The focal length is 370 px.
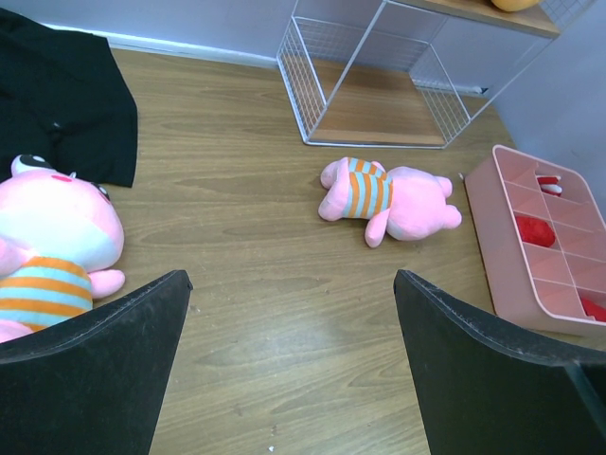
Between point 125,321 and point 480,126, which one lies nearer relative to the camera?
point 125,321

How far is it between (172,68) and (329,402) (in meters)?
0.51

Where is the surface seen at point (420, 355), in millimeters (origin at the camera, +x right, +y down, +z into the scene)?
(37, 39, 118)

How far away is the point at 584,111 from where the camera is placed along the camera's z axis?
0.74 meters

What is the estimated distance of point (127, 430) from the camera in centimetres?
10.0

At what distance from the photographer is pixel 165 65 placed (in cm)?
55.3

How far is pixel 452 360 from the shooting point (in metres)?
0.09

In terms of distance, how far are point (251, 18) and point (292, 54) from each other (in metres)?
0.10

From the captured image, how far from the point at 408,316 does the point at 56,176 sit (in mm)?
342

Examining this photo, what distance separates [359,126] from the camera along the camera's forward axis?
637 millimetres

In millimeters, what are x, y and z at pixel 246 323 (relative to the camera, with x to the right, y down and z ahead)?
(-67, 105, 423)

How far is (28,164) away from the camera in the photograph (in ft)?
1.13

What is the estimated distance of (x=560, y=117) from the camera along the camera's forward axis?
78.6 centimetres

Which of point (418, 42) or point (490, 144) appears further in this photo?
point (490, 144)

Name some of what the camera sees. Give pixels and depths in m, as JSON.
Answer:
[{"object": "crumpled black cloth", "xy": [65, 104], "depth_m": 0.449}, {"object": "glossy pink tray", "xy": [492, 203], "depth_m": 0.612}, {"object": "pale pink toy", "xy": [51, 237], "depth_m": 0.315}]

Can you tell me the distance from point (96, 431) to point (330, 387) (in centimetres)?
37.4

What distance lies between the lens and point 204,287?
16.71 inches

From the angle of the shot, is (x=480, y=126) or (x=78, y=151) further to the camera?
(x=480, y=126)
